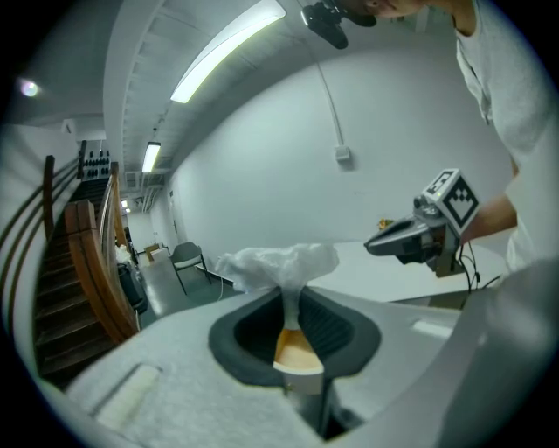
<question>What depth does the camera see the spot at pixel column 292, row 130 at (cm)? No need to be exact.</question>
<answer>87cm</answer>
<question>Which lies at a shorter distance from the camera: the spot at pixel column 379, row 207 or the spot at pixel column 348, row 224?</question>
<answer>the spot at pixel column 379, row 207</answer>
<question>depth of the spot at pixel column 288, row 213
(in cm) No need to be exact.</question>
<answer>102cm</answer>
<question>Of the spot at pixel column 170, row 300 and the spot at pixel column 325, row 196, which has the smaller depth?</question>
<answer>the spot at pixel column 325, row 196</answer>
<question>Give the depth of the spot at pixel column 396, row 176 relative to the camera. (in cm) No need to be exact.</question>
<answer>61cm</answer>
<question>How far would I have to move to get from the spot at pixel column 292, row 130 to the spot at pixel column 170, row 300 in a straight line (cm)? No need to be exact.</question>
<answer>244cm</answer>
<question>Give me the direct distance from the spot at pixel column 288, row 213 to the spot at pixel column 348, row 224. (in cm) No need to be exact.</question>
<answer>44cm</answer>
